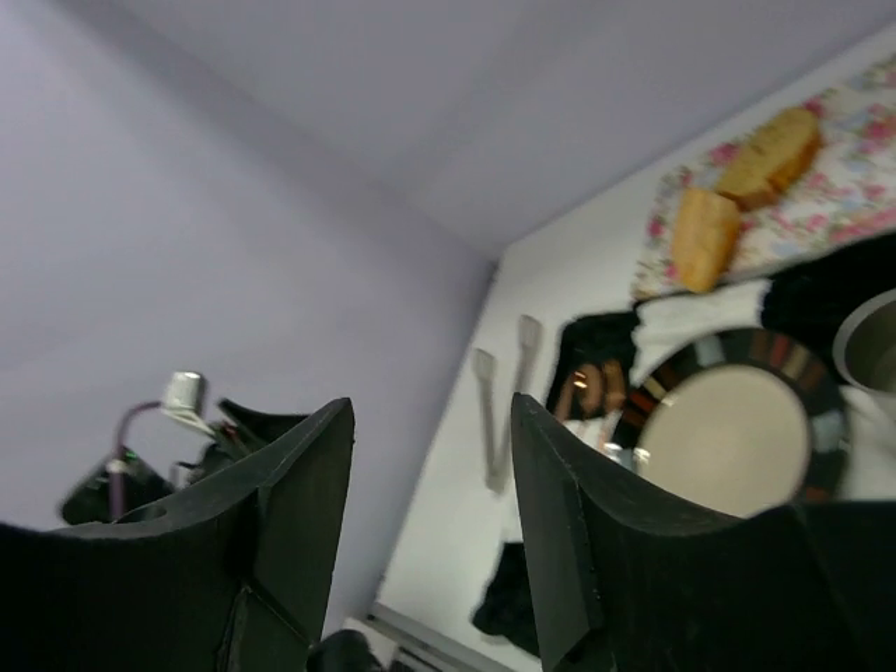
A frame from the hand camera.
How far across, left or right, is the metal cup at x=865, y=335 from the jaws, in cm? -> Probably 26.2 cm to the right.
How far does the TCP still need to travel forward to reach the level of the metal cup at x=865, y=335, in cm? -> Approx. 13.7 cm.
